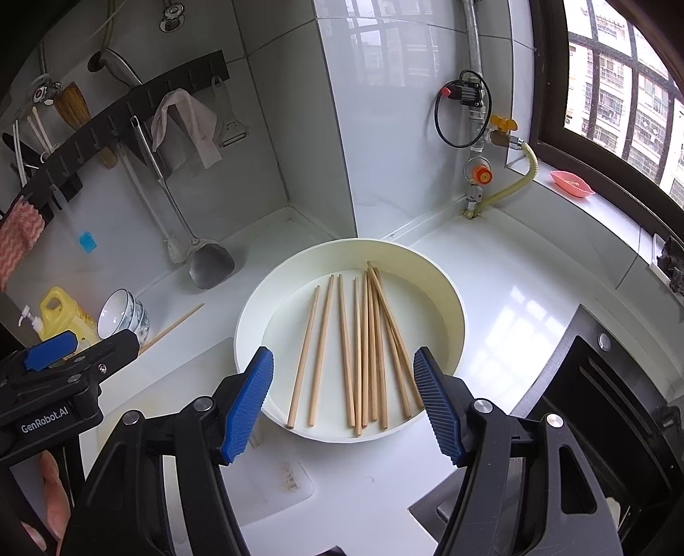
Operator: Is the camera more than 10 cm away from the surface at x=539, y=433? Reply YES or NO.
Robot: NO.
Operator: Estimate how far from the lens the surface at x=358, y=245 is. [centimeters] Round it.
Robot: 41 cm, roughly.
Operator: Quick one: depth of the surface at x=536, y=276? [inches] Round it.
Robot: I'd say 16 in.
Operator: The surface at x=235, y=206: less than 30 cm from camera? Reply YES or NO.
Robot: NO.
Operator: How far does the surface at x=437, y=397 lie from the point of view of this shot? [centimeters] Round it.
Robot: I'd estimate 9 cm.
